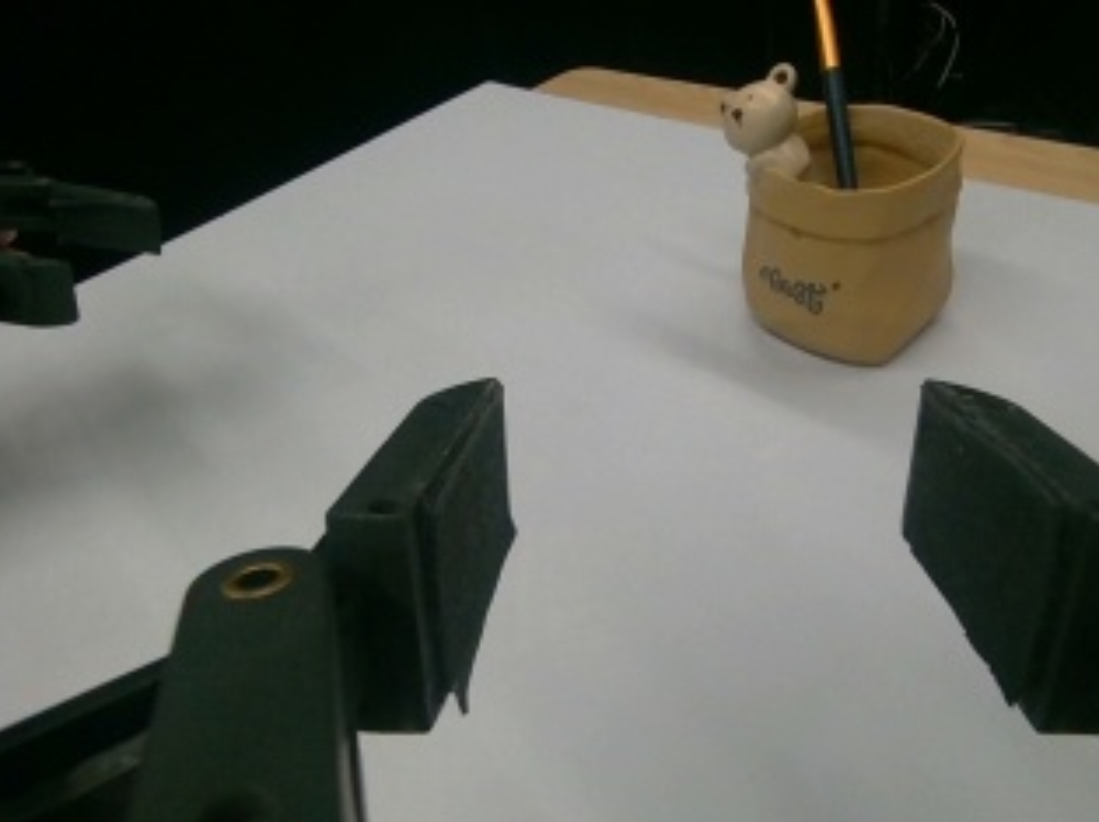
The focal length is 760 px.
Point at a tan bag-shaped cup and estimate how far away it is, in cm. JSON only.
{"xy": [848, 267], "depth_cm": 27.4}
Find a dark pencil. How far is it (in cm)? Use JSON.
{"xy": [834, 89], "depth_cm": 29.2}
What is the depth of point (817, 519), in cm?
25.6
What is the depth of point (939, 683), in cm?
20.8
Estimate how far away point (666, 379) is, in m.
0.32
